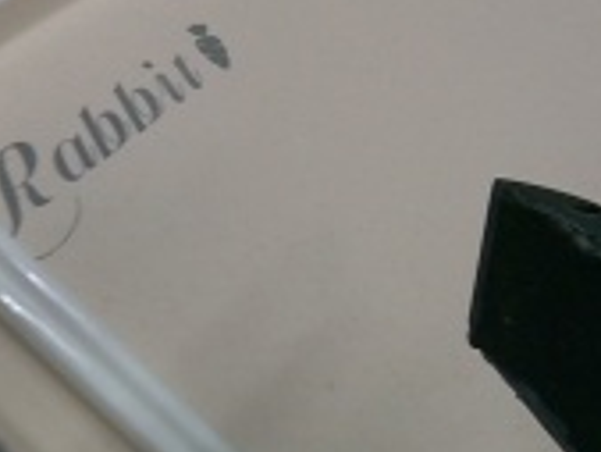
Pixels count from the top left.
### Tell me if the chopsticks at x=80, y=343 is beyond 4 inches from the camera. Yes or no?
Yes

### Tell me whether pixel x=503, y=90 is closer to the camera than pixel x=556, y=318. Yes or no?
No

### Report the depth value at pixel x=296, y=364.
Approx. 7.2 inches

### I need to know which of pixel x=40, y=236 and pixel x=51, y=55 is farther from the camera.
Pixel x=51, y=55

### What depth does the camera see pixel x=247, y=222 at?
Approx. 8.0 inches

### Estimate the distance between the camera and pixel x=584, y=450.
Approx. 3.5 inches

### Kindly provide the distance between pixel x=556, y=318 and the chopsticks at x=80, y=343.
Approx. 4.4 inches

